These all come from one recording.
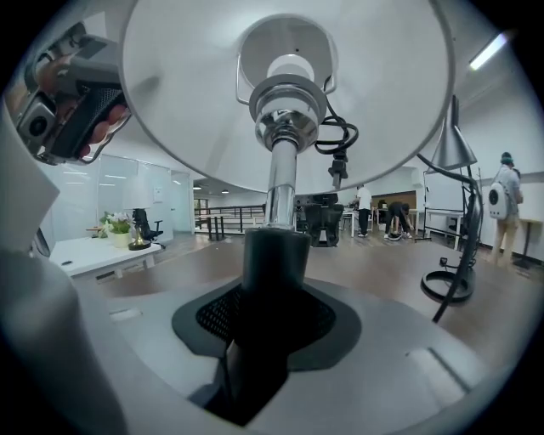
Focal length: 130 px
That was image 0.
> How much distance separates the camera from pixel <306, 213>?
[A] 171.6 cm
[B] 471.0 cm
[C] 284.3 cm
A
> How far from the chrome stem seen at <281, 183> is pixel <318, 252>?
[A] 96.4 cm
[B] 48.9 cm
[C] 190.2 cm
B
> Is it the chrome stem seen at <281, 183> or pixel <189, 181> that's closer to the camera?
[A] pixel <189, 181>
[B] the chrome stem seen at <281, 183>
B
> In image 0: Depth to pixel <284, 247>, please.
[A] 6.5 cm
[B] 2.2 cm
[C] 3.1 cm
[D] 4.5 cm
A
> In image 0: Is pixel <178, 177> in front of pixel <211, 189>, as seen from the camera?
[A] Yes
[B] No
A
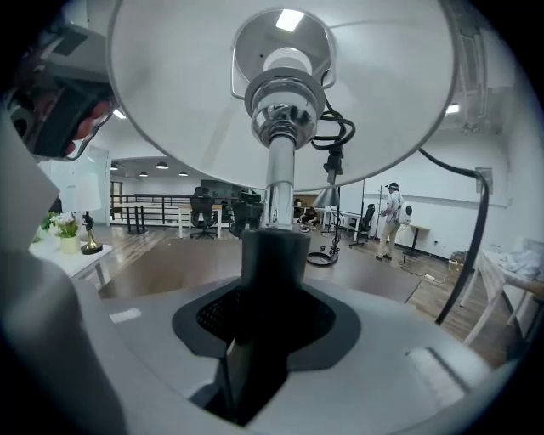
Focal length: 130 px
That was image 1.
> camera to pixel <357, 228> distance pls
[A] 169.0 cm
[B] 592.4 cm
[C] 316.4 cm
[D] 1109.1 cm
C
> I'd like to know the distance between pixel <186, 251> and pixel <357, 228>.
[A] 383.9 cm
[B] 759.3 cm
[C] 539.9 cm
A
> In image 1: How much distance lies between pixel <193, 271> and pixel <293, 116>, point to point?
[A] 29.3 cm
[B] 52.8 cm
B
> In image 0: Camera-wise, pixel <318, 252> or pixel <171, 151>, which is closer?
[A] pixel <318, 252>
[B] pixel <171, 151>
B
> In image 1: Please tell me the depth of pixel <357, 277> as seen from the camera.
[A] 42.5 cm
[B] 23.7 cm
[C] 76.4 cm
A
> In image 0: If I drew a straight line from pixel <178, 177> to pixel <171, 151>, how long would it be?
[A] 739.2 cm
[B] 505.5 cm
B
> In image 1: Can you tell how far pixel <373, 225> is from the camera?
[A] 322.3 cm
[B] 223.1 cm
A
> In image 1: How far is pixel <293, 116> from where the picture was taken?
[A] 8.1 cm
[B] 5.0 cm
A
